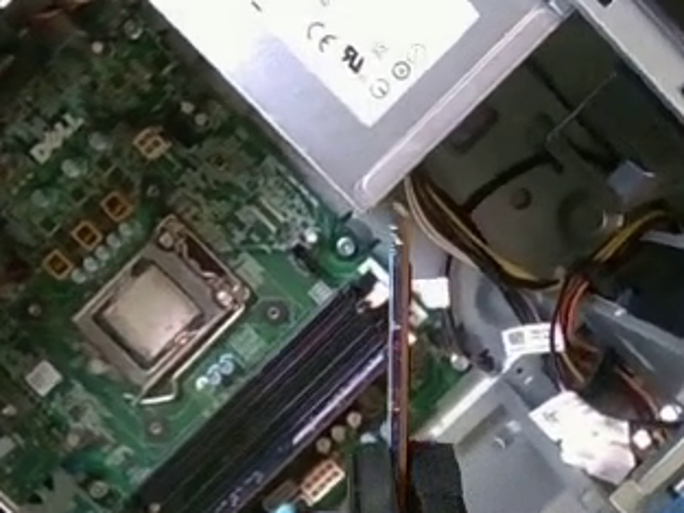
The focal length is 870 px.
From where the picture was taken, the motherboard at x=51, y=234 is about 0.38m away.
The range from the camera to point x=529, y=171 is 0.39m.
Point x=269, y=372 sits 0.38m from the camera.
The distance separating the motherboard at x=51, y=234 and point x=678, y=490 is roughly 0.27m.
